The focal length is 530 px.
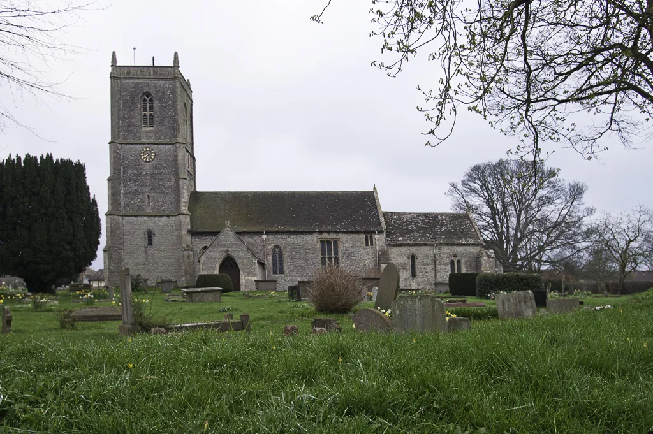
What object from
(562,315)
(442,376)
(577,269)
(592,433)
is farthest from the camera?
(577,269)

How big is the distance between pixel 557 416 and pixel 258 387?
194 cm

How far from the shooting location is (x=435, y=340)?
5027 mm

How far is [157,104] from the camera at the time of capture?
36.3 metres

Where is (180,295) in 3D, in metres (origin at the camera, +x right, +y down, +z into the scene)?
(-6.93, 3.73, 25.16)

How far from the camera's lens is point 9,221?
106 ft

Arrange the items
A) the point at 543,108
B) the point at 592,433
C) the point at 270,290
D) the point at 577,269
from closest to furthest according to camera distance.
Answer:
1. the point at 592,433
2. the point at 543,108
3. the point at 270,290
4. the point at 577,269

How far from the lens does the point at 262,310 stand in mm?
16031

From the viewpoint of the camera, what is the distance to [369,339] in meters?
5.14

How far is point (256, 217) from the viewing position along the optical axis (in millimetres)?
37031

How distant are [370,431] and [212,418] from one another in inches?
39.1

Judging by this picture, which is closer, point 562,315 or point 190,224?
point 562,315

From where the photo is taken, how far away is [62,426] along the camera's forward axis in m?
3.13

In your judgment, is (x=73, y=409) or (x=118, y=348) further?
(x=118, y=348)

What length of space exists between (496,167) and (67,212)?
3012 centimetres

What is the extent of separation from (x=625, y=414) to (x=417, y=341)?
6.62ft

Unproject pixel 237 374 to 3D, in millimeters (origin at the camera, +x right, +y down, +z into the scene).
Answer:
(-678, 1200, 4027)

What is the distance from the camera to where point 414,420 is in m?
3.25

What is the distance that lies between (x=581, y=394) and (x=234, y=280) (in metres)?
31.6

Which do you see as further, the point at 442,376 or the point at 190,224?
the point at 190,224

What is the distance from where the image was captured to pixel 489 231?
40.5 m

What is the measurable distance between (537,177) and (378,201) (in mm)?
29550

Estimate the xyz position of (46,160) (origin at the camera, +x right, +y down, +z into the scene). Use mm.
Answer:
(-18239, -3652, 34406)
